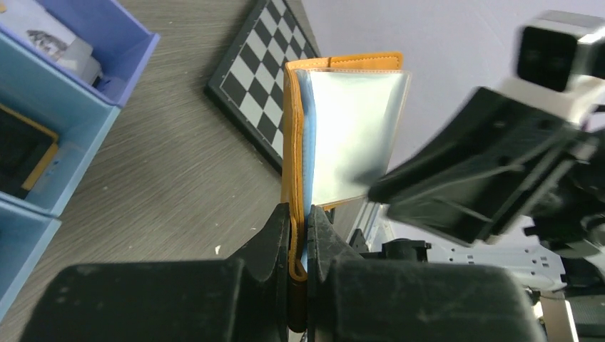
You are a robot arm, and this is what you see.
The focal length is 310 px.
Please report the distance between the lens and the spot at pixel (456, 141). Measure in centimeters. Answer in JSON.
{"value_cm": 21.1}
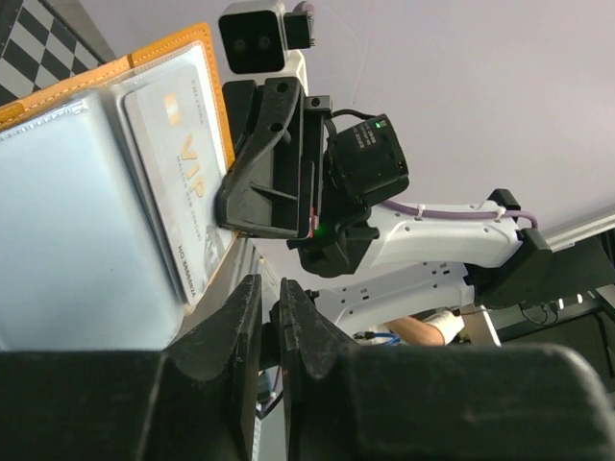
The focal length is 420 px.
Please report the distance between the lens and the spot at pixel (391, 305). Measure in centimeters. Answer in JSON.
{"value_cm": 53.0}
